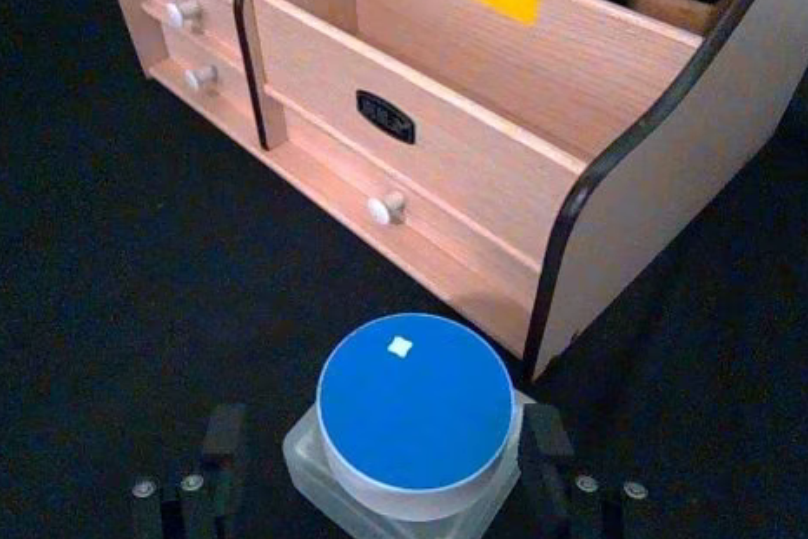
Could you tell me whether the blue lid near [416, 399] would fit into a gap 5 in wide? yes
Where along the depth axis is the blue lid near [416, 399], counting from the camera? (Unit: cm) 18.4 cm or so.
